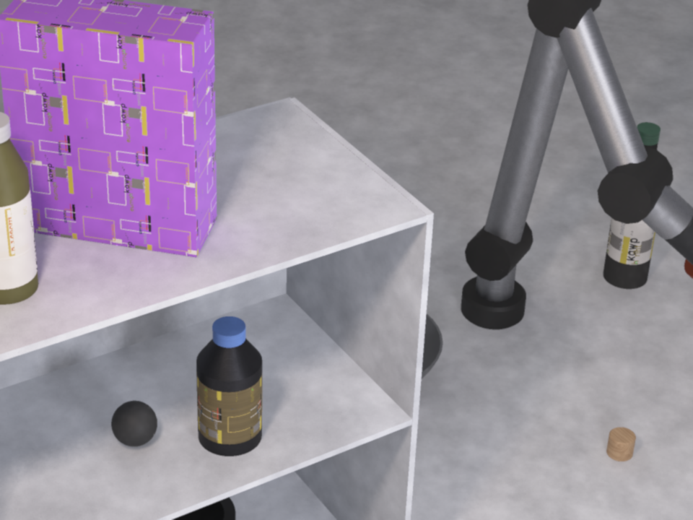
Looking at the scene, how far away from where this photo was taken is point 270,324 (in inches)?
66.34

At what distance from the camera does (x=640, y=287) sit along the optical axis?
2.182 meters

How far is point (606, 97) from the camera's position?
5.931 ft

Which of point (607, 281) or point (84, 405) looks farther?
point (607, 281)

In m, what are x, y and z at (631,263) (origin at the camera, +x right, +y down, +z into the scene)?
(0.377, 0.004, 2.153)

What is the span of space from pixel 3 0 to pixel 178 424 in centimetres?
148.6

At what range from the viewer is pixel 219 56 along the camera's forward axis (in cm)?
268.7

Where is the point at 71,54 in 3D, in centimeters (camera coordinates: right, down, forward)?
(-21.7, -16.2, 128.3)

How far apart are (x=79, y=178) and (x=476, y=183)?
1.119 meters

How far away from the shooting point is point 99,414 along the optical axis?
155.8 centimetres

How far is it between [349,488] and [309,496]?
9.3 cm

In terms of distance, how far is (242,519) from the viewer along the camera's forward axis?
178.1 centimetres

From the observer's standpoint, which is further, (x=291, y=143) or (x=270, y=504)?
(x=270, y=504)

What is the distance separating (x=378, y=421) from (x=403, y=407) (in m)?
0.030

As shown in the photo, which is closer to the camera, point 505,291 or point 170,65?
point 170,65

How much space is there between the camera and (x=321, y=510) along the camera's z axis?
1796mm

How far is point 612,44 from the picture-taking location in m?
2.772
